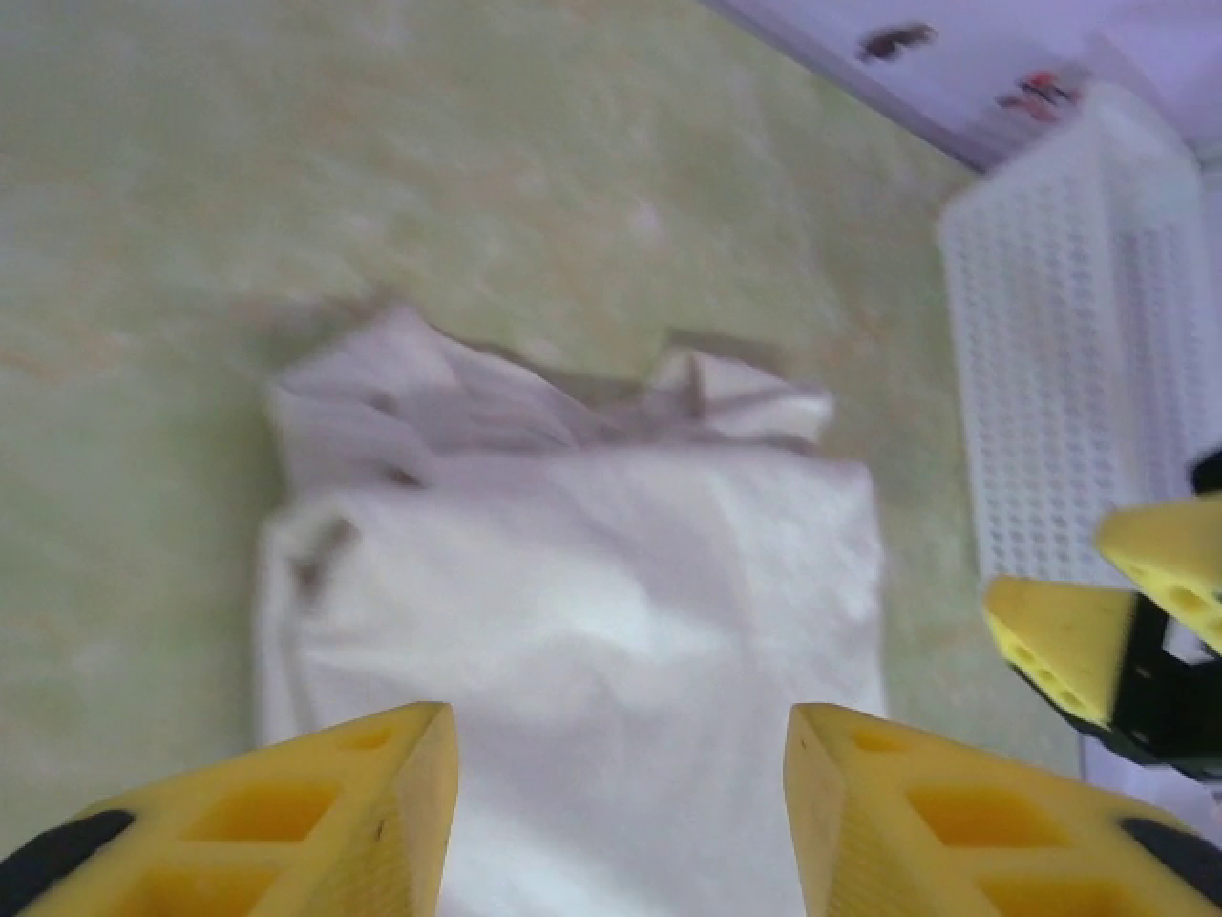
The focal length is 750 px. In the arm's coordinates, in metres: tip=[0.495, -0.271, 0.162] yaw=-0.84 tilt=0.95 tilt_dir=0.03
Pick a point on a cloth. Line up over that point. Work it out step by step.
Cloth: pixel (594, 631)
Going straight down, the gripper lands at: (288, 630)
Offset right in the picture ≈ 0.087 m
Offset up in the picture ≈ -0.002 m
Picture right, in the arm's axes = (cos(yaw), sin(yaw)) = (cos(-0.84), sin(-0.84)) = (0.667, -0.745)
Picture up, in the arm's axes = (-sin(yaw), cos(yaw)) = (0.745, 0.667)
Move = offset right × picture right + offset up × picture up = 0.087 × (0.667, -0.745) + (-0.002) × (0.745, 0.667) = (0.057, -0.066) m
Target = tip + move = (0.495, -0.271) + (0.057, -0.066) = (0.552, -0.337) m
Length of the move = √(0.057² + (-0.066)²) = 0.087 m
Lined up to begin with (within 0.02 m)? 0.087 ≥ 0.02, so no
